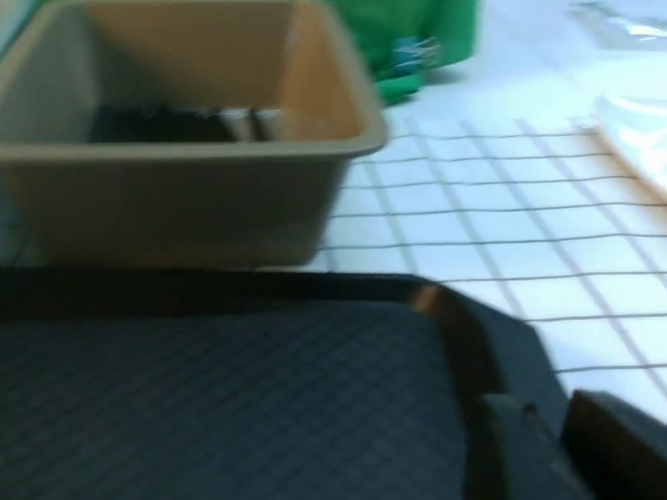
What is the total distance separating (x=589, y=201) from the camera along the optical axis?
1.754ft

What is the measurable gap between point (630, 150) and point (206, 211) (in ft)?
1.10

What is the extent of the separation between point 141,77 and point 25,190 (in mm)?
258

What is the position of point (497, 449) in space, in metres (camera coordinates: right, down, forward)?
(0.020, 0.025, 0.094)

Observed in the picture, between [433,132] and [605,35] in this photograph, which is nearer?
[433,132]

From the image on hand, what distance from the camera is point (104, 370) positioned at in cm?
35.8

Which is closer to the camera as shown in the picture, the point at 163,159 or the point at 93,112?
the point at 163,159

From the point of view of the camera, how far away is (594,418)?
0.10 metres

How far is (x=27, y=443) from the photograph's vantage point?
31.5cm

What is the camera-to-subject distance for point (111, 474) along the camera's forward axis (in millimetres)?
304

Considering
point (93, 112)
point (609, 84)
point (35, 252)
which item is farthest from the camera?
point (609, 84)

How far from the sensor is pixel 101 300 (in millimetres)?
406

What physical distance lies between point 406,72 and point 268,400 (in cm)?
39.3

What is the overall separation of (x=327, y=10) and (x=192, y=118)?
0.468 ft

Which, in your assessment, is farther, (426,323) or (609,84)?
(609,84)

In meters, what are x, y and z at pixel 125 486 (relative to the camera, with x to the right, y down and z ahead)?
(-0.087, 0.099, 0.300)

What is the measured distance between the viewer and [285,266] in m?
0.45

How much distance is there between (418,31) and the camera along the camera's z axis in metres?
0.66

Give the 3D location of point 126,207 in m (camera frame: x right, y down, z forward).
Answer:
(-0.114, -0.023, 0.395)

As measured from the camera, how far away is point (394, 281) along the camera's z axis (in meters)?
0.42

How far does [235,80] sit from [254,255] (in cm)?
22.9

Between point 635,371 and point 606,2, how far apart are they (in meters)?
0.80

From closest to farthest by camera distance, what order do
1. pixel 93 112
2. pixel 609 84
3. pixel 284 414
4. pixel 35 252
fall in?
1. pixel 284 414
2. pixel 35 252
3. pixel 93 112
4. pixel 609 84
